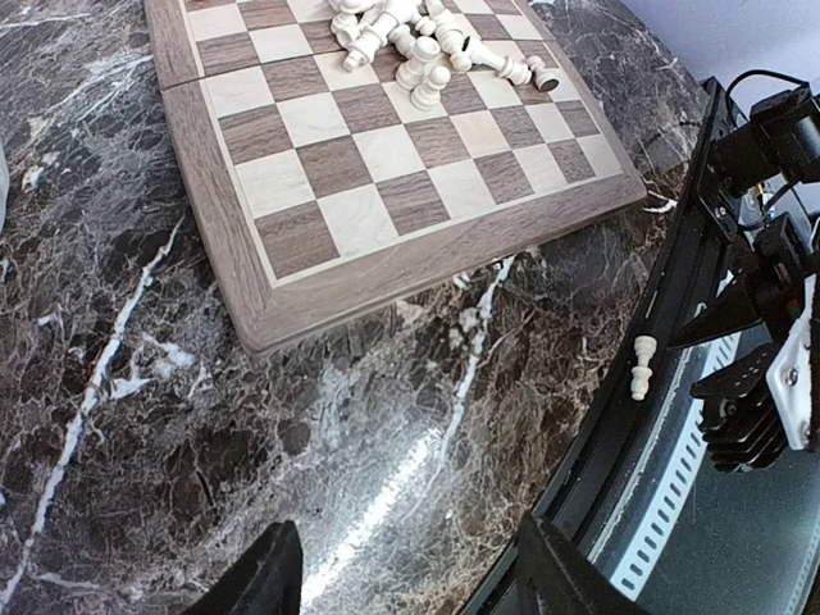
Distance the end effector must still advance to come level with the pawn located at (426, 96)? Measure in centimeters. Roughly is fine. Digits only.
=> 19
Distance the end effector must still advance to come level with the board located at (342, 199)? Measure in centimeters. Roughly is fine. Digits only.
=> 14
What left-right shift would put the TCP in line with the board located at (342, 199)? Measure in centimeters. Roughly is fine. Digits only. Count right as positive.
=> -3
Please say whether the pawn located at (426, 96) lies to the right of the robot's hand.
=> yes
